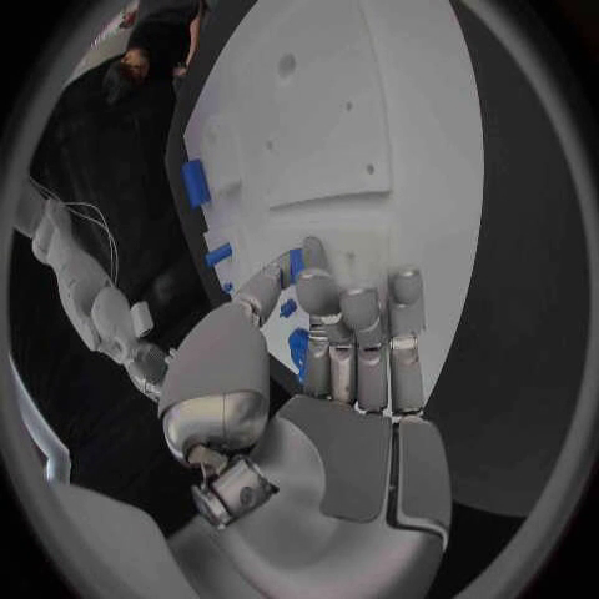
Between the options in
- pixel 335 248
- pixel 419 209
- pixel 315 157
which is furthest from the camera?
pixel 335 248

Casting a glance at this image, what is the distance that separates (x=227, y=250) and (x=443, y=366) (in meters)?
0.268

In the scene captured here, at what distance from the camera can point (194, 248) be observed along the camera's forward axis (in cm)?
48.1

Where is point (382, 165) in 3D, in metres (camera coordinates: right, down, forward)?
(0.043, -0.058, 0.073)

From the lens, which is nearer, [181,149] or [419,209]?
[419,209]

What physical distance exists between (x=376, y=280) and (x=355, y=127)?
7.7cm

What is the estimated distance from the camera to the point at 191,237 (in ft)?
1.485

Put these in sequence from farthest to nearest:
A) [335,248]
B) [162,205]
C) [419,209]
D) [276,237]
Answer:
[162,205] > [276,237] > [335,248] > [419,209]

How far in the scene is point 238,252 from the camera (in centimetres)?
22.1

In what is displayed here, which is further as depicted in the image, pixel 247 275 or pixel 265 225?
pixel 247 275

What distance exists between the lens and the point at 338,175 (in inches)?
3.60

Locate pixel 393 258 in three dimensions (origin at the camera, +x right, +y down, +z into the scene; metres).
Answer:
(0.060, -0.022, 0.099)

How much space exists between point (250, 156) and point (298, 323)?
0.535 feet

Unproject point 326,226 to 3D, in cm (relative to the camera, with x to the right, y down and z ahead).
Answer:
(1.8, -4.2, 11.4)

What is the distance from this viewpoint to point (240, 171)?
0.522 feet

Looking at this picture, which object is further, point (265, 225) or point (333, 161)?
point (265, 225)

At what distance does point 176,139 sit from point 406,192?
0.491 metres

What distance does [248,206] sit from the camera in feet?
0.582

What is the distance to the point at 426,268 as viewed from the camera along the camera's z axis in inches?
3.38

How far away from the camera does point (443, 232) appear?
0.232 ft

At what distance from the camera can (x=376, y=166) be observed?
75 millimetres

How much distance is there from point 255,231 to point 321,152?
0.390ft

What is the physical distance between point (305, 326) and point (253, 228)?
0.366ft
